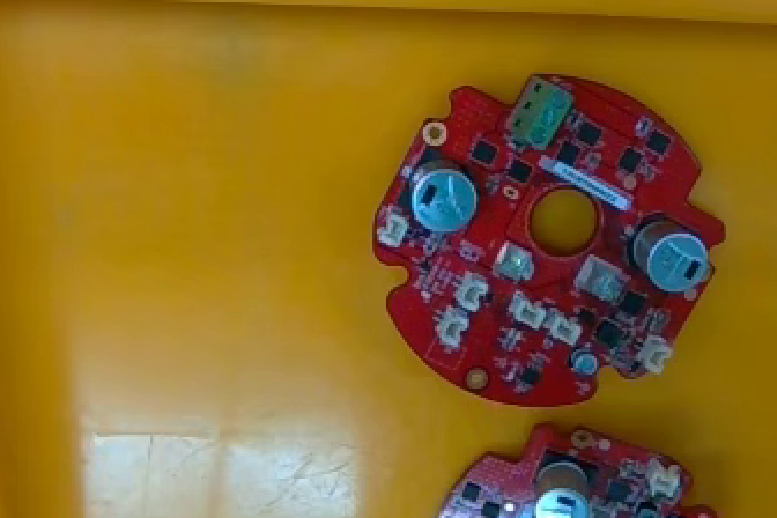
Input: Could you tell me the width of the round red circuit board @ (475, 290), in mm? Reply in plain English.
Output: I'd say 90 mm.
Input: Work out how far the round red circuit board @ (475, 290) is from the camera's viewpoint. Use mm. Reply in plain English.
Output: The camera is 245 mm from the round red circuit board @ (475, 290).
